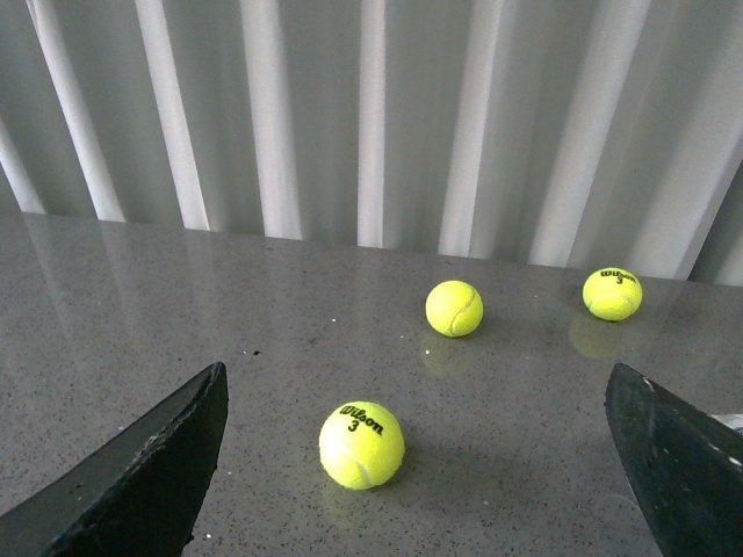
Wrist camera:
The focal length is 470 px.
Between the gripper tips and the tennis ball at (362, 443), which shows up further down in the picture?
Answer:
the tennis ball at (362, 443)
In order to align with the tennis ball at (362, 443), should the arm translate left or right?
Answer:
left
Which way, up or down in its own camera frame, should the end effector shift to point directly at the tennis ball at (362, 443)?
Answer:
down
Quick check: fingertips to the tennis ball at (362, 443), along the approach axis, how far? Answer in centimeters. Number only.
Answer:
16.3
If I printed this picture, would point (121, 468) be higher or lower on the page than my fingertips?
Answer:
lower
